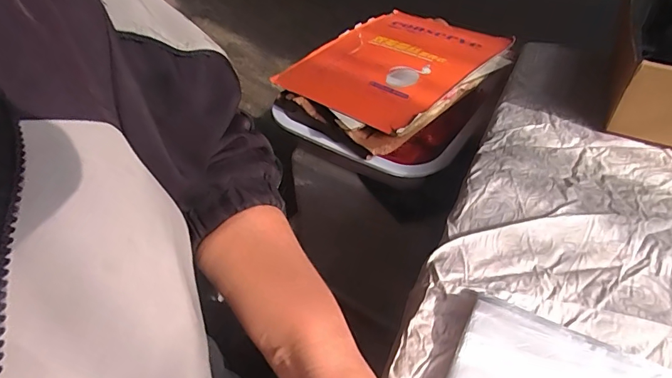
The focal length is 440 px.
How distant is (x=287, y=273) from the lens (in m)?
0.27

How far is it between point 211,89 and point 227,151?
5.0 centimetres

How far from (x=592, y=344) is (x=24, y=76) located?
0.37 meters

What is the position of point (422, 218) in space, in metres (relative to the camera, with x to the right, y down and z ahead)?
(0.122, 0.042, 0.621)

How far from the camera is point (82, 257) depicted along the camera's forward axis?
0.18 metres

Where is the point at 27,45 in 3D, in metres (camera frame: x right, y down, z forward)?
(-0.114, -0.053, 0.170)

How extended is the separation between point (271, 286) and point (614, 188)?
0.37 metres

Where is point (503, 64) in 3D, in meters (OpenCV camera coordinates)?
(0.253, -0.189, 0.659)

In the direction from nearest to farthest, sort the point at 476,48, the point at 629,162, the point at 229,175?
1. the point at 229,175
2. the point at 629,162
3. the point at 476,48

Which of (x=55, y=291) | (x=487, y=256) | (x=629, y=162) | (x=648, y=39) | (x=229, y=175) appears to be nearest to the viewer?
(x=55, y=291)

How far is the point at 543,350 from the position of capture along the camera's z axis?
31.5 cm

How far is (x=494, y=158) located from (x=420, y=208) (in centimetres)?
16.9

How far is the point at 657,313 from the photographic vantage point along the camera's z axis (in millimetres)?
336

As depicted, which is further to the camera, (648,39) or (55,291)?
(648,39)

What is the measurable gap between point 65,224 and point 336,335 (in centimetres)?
14.8

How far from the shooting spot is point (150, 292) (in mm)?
200

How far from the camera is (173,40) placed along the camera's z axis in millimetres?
272

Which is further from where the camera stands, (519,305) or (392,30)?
(392,30)

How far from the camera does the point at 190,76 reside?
266 mm

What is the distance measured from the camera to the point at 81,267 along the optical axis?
18.0cm

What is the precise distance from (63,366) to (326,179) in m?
0.55

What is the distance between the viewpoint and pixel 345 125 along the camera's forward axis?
1.909 ft
